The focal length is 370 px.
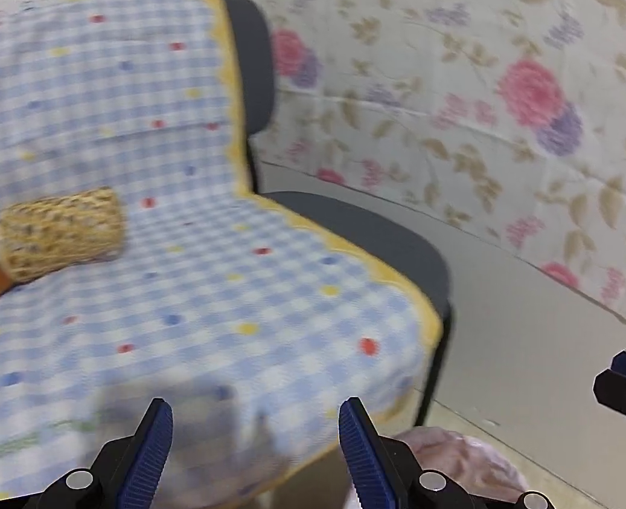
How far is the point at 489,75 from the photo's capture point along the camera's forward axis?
507 mm

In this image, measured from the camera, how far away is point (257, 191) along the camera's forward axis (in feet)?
2.00

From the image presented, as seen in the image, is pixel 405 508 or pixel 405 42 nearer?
pixel 405 508

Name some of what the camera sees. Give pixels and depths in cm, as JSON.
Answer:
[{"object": "woven straw-coloured cylinder", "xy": [60, 234], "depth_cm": 31.6}, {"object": "blue-and-white checked cloth", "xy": [142, 278], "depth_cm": 33.7}]

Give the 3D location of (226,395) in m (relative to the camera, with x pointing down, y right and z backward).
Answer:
(0.092, -0.056, -0.227)

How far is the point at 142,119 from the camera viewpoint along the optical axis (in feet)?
1.46

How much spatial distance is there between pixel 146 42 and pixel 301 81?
0.38 meters

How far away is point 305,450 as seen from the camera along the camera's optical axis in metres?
0.25

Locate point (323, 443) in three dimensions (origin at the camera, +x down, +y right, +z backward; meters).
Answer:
(0.142, 0.011, -0.259)

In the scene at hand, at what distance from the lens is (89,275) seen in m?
0.33

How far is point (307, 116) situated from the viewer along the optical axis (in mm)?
763

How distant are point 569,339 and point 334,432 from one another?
0.54 meters

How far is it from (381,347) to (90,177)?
406 millimetres

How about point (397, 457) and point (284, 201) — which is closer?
point (397, 457)

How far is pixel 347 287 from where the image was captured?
0.35 m

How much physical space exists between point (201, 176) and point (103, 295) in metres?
0.28

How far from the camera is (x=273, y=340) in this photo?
27.6cm

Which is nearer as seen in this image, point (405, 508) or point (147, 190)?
point (405, 508)
